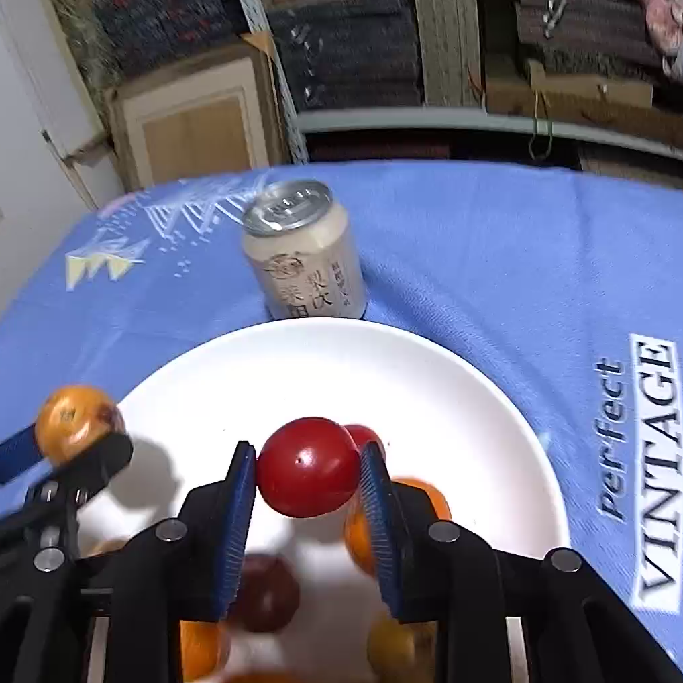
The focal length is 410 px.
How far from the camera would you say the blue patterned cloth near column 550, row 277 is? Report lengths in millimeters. 247 mm or so.
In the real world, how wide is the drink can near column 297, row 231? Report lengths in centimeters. 5.8 cm or so.
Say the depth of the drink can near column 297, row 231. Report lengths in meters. Roughly 0.211 m.
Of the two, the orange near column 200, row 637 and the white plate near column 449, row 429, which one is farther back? The farther one is the white plate.
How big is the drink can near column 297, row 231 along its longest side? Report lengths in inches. That's around 3.3 in.
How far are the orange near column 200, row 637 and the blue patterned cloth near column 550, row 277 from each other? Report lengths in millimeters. approx 292 mm
